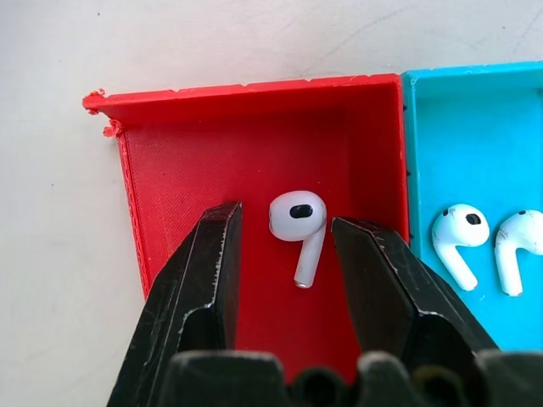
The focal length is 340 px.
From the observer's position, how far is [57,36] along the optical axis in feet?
0.315

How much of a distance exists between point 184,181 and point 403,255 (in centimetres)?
6.4

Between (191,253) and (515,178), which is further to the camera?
(515,178)

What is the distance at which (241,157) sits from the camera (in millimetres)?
103

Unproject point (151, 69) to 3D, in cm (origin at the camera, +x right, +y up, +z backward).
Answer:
(-3.4, 4.0, -9.9)

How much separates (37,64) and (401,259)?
0.365ft

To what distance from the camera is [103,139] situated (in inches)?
3.91

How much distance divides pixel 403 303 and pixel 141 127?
8.3 cm

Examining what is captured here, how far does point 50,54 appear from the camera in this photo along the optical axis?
0.316ft

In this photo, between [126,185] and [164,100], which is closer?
[164,100]

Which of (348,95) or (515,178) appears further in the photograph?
(515,178)

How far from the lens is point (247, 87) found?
0.073 metres

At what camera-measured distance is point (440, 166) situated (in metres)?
0.111

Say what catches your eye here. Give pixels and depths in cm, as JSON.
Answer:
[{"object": "red tray", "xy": [195, 161], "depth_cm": 10.2}, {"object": "blue tray", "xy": [476, 127], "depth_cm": 11.1}]

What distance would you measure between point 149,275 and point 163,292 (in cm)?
4.6

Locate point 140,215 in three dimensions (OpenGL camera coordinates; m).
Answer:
(-0.038, -0.004, -0.102)

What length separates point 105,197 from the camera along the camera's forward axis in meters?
0.100

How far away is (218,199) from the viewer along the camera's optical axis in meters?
0.104
